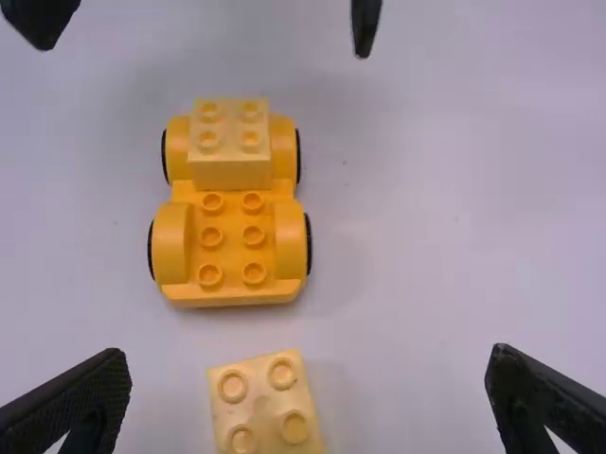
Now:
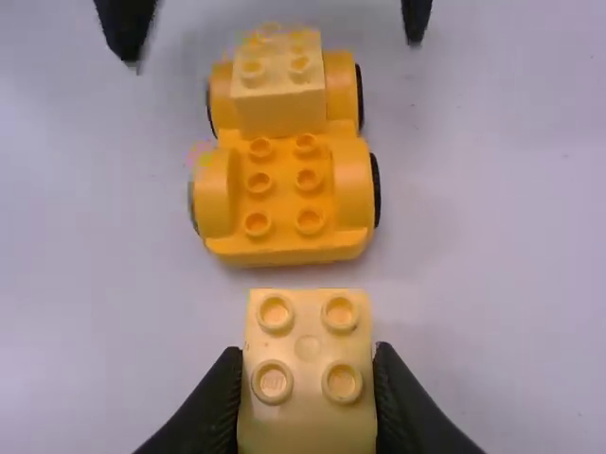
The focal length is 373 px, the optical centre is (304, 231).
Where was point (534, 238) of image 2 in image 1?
[432, 283]
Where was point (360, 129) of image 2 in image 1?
[297, 183]
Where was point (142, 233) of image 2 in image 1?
[97, 271]
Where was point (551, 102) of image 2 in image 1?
[452, 166]
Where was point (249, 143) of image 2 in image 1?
[202, 196]
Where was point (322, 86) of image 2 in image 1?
[268, 157]
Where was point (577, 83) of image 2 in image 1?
[472, 151]
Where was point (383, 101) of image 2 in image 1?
[319, 155]
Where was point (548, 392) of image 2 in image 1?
[434, 407]
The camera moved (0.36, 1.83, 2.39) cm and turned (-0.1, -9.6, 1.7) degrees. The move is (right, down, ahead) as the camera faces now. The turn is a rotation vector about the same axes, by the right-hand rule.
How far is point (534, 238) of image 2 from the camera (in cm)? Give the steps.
Same point in image 1: (432, 283)
Lens distortion: small
With the camera's turn undone = (432, 283) rotated by (0.1, 9.6, -1.7) degrees = (508, 281)
Disparity in y = 281 − 238 = 43 px
Pixels from centre = 281 − 231 = 50 px
Depth = (focal length × move down − pixels from centre × move ahead) / disparity = (373 × 1.83 − 50 × 2.39) / 43 = (682.59 − 119.5) / 43 = 563.09 / 43 = 13.1 cm
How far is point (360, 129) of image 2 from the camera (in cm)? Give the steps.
Same point in image 1: (297, 183)
Lens distortion: small
With the camera's turn undone = (297, 183) rotated by (0.1, 9.6, -1.7) degrees = (358, 181)
Disparity in y = 181 − 129 = 52 px
Pixels from centre = 181 − 231 = -50 px
Depth = (focal length × move down − pixels from centre × move ahead) / disparity = (373 × 1.83 − (-50) × 2.39) / 52 = (682.59 − (-119.5)) / 52 = 802.09 / 52 = 15.4 cm
